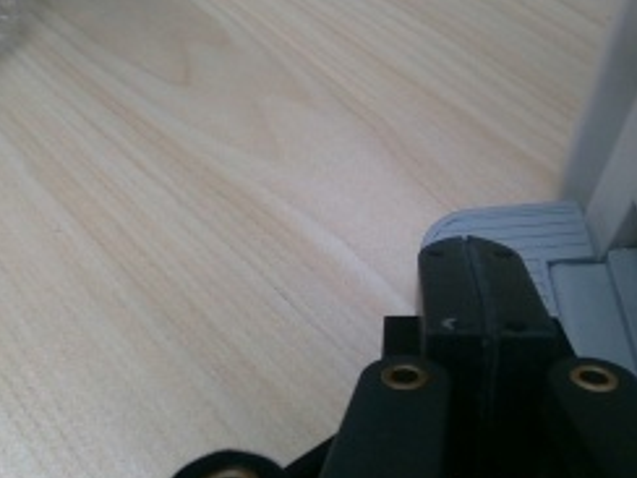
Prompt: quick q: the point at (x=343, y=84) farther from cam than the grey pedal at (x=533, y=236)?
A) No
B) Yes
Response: B

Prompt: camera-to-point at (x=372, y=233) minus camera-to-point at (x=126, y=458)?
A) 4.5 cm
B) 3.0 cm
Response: B

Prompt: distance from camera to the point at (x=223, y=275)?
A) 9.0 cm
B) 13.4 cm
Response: B

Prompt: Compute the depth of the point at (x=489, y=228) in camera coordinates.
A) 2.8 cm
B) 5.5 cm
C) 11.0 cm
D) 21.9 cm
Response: C

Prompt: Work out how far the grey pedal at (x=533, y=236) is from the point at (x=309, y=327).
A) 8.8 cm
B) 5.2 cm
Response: B

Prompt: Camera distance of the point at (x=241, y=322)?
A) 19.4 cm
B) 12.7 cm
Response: B

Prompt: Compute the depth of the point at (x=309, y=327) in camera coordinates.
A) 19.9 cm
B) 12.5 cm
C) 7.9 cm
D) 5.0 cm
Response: B

